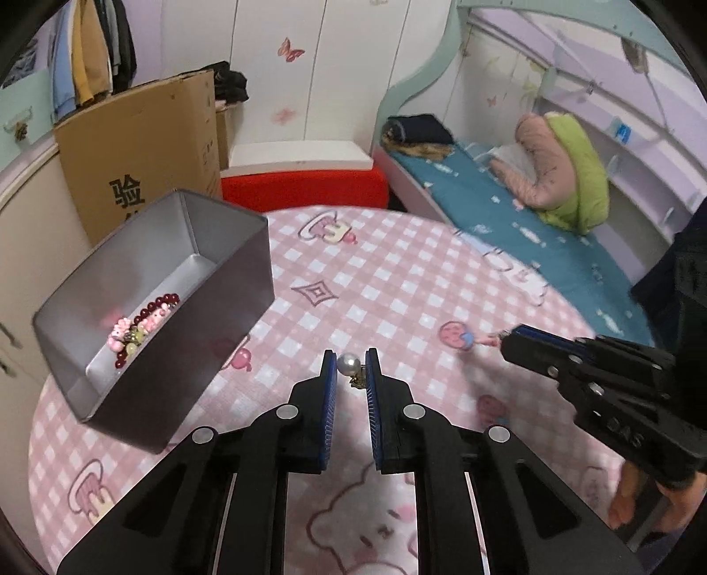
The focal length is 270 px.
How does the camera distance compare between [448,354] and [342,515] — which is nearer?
[342,515]

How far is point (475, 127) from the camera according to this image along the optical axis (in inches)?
54.32

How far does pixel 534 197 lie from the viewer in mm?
1037

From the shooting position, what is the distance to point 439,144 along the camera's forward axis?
1.176 m

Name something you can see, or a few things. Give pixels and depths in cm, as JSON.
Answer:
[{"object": "grey metal tin", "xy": [248, 283], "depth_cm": 15.0}, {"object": "pearl earring", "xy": [347, 364], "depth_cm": 12.8}]

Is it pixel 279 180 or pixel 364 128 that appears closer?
pixel 279 180

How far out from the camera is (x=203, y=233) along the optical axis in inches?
7.32

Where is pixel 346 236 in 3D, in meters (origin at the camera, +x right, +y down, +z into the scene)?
(-0.002, -0.054, 0.251)

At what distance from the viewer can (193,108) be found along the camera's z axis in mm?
469

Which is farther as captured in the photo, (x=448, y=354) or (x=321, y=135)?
(x=321, y=135)

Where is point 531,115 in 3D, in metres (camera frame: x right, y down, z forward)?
(0.999, -0.982, 0.997)

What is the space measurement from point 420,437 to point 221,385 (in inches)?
5.01

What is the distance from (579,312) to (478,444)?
0.968 meters

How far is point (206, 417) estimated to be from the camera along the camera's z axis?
0.435 ft

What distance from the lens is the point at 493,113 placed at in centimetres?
130.8

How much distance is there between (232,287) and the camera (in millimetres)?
137

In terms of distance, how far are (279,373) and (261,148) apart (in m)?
1.276

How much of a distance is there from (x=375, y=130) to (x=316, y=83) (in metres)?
0.425
